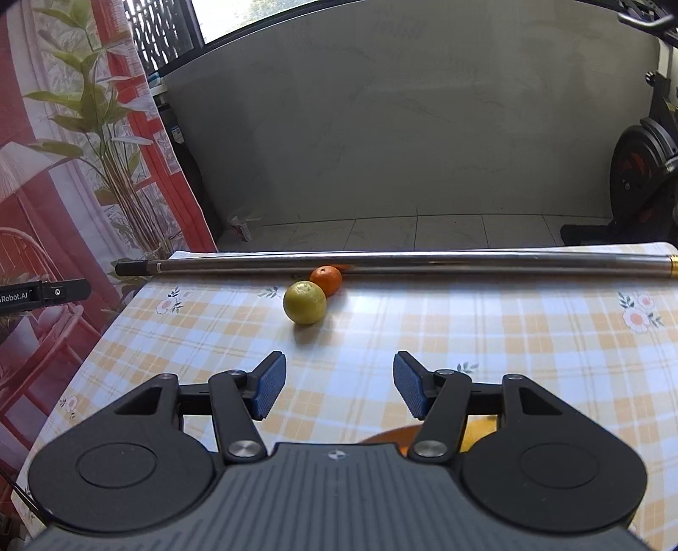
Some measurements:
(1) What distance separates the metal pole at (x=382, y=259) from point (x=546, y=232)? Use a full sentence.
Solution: distance from the metal pole at (x=382, y=259) to point (x=546, y=232) is roughly 1116 millimetres
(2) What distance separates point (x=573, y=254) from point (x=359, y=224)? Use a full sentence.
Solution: distance from point (x=573, y=254) to point (x=359, y=224) is roughly 1215 millimetres
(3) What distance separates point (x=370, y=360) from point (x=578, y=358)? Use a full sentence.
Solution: distance from point (x=370, y=360) to point (x=578, y=358) is roughly 205 millimetres
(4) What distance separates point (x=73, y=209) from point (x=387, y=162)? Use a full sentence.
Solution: distance from point (x=73, y=209) to point (x=387, y=162) is roughly 1181 millimetres
